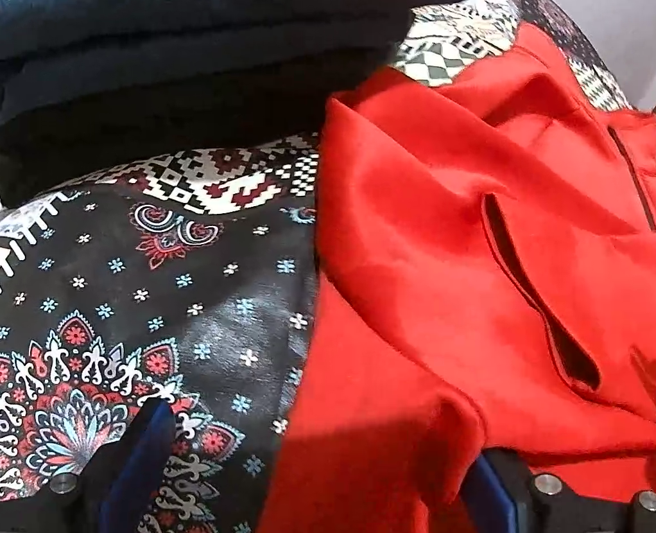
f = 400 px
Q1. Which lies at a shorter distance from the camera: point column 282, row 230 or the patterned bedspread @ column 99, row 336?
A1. Pretty sure it's the patterned bedspread @ column 99, row 336.

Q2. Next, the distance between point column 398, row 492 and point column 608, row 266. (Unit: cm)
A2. I'd say 16.9 cm.

